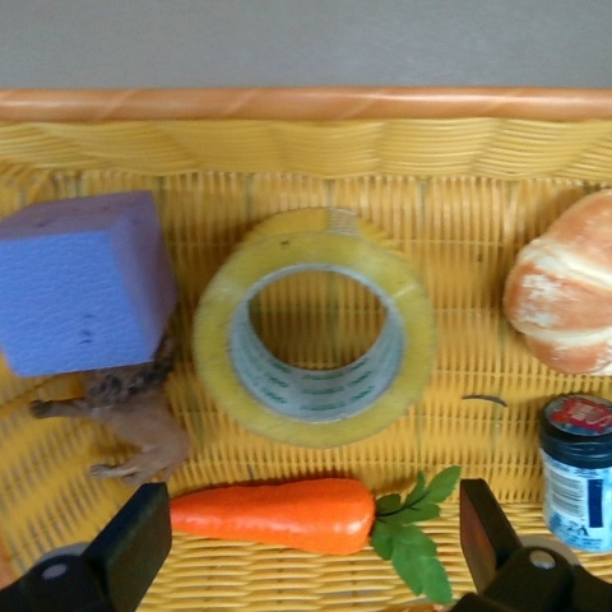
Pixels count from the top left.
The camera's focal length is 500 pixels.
Q1. Is the croissant's pixel x-coordinate greater than half the image width?
A1. yes

Q2. If the camera rolled a full turn around its lens axis, which side of the image would the croissant be on, left or right?
A2. right

Q3. Would the purple cube located at (x=72, y=283) be in the half of this photo touching the neighbouring image if the neighbour went on the right?
A3. no

Q4. Which border of the frame, left or right, lies nearest the yellow tray located at (x=463, y=172)?
A4. right

Q5. From the camera's view, does putting your hand on the left side of the purple cube located at (x=72, y=283) and pushing move the purple cube located at (x=72, y=283) toward the toy carrot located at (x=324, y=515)?
A5. yes

Q6. If the true camera distance of the toy carrot were mistakenly recorded as the distance of the purple cube located at (x=72, y=283), would the recorded value for the purple cube located at (x=72, y=283) be too high or too low?
A6. too high

